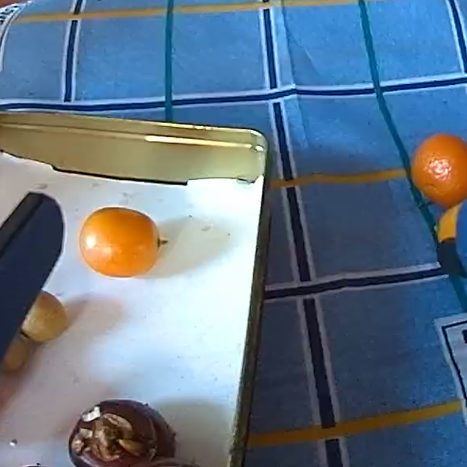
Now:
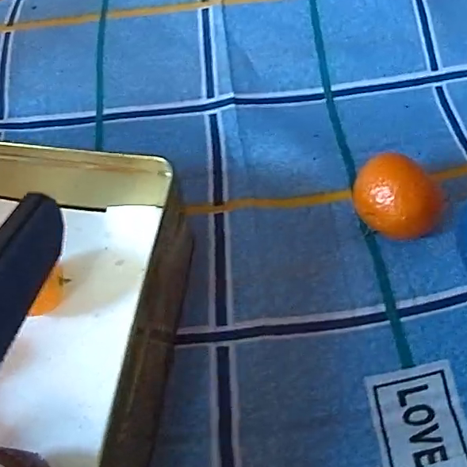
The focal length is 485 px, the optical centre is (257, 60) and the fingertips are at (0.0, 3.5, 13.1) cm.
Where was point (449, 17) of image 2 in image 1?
out of view
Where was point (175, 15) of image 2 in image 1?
[238, 13]
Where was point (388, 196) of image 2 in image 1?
[446, 167]
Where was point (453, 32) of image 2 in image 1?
out of view
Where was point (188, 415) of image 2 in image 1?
[283, 361]
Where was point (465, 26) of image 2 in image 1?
out of view
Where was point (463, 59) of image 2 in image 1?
out of view
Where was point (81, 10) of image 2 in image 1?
[145, 4]
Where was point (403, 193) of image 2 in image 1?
[459, 165]
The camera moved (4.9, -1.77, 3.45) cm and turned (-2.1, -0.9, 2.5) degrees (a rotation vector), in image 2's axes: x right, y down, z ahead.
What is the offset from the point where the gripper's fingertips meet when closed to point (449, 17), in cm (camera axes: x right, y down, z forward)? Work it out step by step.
Same point in image 1: out of view, so can't triangulate
Estimated depth ≈ 33.3 cm
Right of the camera ≈ 14.1 cm
Down from the camera ≈ -3.1 cm
From the fingertips = (right, down, depth) - fingertips = (14.1, -3.1, 33.3) - (0.0, 3.5, 13.1) = (14.1, -6.6, 20.2) cm
Between the fingers? no
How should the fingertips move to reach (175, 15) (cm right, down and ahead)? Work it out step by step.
Same point in image 1: (238, 13)
Lens distortion: small
Corrected for the turn = (238, 13) rotated by (2.1, 0.9, -2.5) degrees = (243, -4)
Disparity in x = 243 - 175 = 68 px
Pixels from centre = 243 - 257 = -14 px
Depth = (focal length * move right - pixels from centre * move ahead) / disparity = (485 * 4.9 - (-14) * 3.45) / 68 = (2376.5 - (-48.3)) / 68 = 2424.8 / 68 = 35.7 cm
Right of the camera = (x - centre x) * depth / focal length = (175 - 257) * 35.7 / 485 = -6.0 cm
Down from the camera = (y - centre y) * depth / focal length = (15 - 60) * 35.7 / 485 = -3.3 cm
From the fingertips = (right, down, depth) - fingertips = (-6.0, -3.3, 35.7) - (0.0, 3.5, 13.1) = (-6.0, -6.8, 22.6) cm
Between the fingers? no
